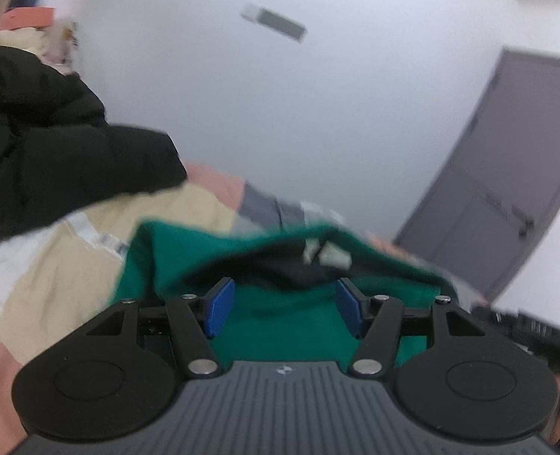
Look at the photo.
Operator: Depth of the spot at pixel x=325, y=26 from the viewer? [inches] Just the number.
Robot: 47.5
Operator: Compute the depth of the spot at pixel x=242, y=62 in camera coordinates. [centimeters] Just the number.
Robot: 128.6
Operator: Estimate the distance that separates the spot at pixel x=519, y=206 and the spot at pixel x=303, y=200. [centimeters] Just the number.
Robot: 131.3
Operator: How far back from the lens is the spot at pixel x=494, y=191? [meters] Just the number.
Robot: 1.265
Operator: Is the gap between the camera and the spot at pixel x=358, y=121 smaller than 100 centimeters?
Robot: nope
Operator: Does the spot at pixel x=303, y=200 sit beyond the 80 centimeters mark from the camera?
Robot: yep
